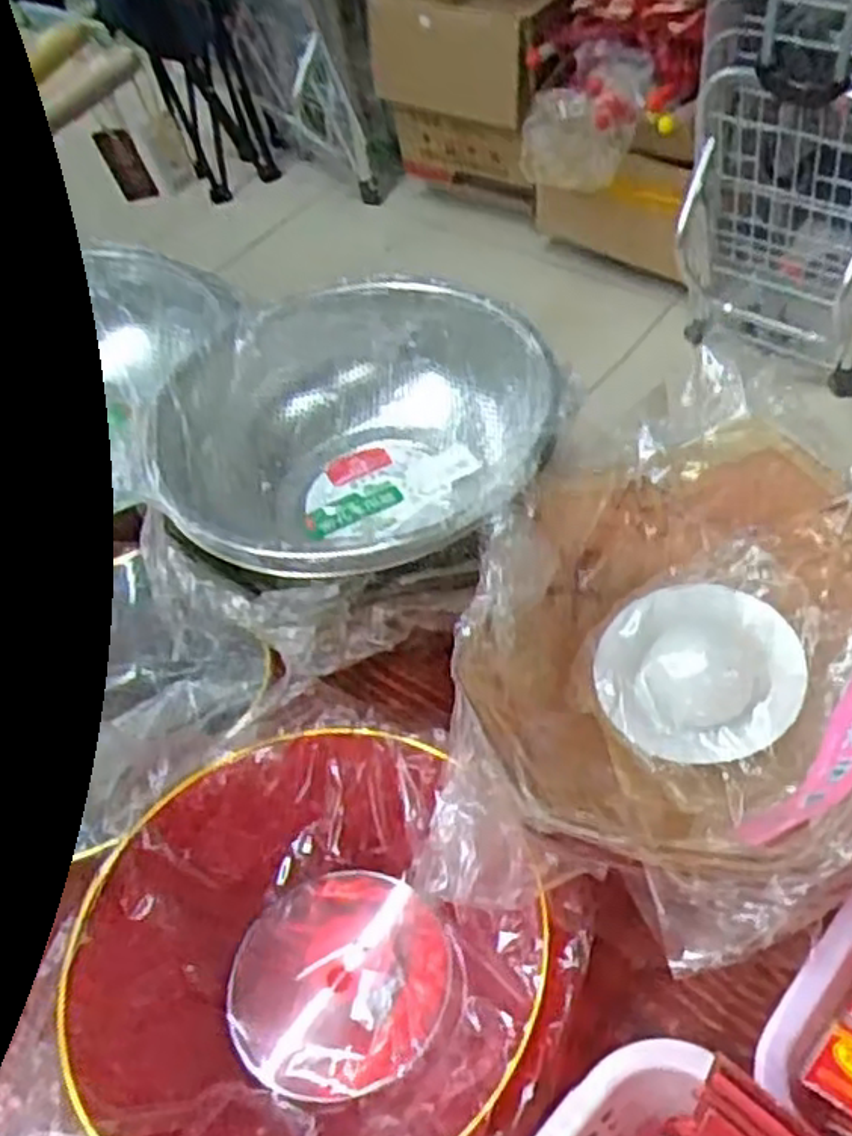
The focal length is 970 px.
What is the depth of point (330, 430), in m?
0.571
